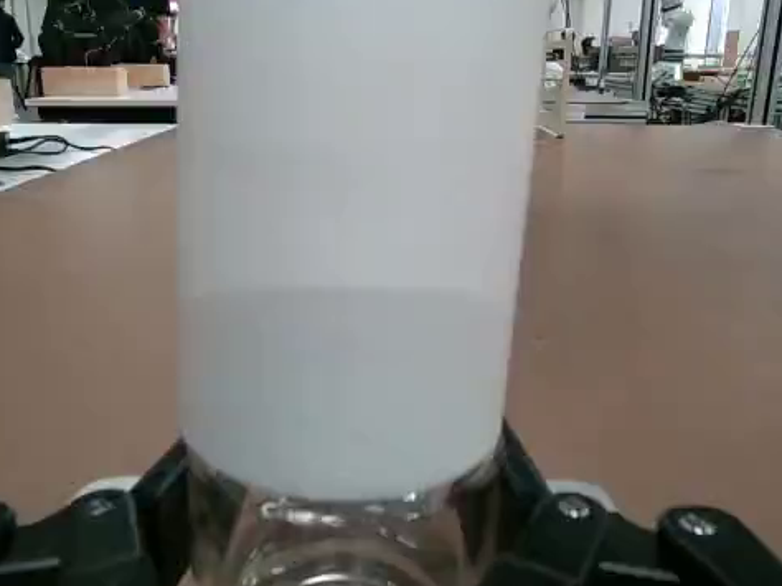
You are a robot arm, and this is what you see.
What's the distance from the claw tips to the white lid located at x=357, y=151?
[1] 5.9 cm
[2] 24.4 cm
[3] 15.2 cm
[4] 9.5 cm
[4] 9.5 cm
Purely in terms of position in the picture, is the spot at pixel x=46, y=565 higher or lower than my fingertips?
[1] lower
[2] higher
[1] lower
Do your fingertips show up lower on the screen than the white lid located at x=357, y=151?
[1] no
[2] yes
[2] yes
